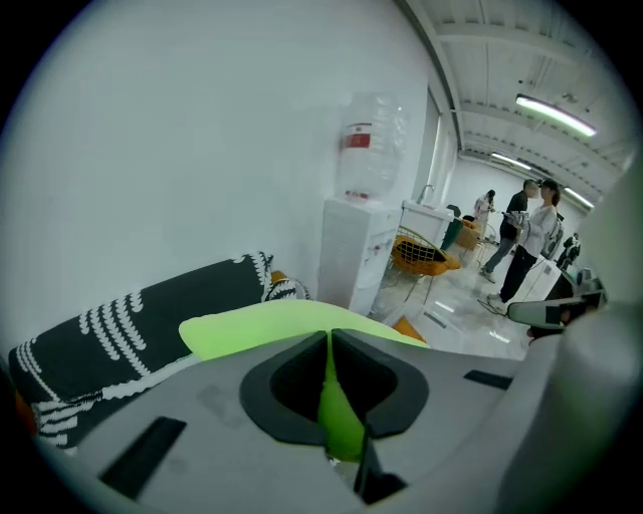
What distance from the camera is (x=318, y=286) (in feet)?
3.269

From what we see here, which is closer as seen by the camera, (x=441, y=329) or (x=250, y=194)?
(x=250, y=194)

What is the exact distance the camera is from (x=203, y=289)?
42.6 cm

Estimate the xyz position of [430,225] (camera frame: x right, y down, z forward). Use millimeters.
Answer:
(1039, -322, 1309)

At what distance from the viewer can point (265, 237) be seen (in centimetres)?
59.5

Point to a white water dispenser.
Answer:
(357,251)

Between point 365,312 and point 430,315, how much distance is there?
0.446m

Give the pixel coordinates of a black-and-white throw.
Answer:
(111,336)

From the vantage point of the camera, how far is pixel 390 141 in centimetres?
50.5

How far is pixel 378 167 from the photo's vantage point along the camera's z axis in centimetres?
55.2

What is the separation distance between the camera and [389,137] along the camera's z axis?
0.496 m

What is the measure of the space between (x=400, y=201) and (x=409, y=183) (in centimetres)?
24.1

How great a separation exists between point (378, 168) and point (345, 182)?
160 millimetres

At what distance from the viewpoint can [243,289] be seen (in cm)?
51.6

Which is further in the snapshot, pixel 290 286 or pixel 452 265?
pixel 452 265

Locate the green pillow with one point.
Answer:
(261, 325)

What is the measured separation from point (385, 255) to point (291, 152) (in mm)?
677

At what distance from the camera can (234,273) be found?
49.5 centimetres

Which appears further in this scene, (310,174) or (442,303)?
(442,303)

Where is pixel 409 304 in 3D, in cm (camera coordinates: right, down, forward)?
(58.2, 32.2, 94.8)
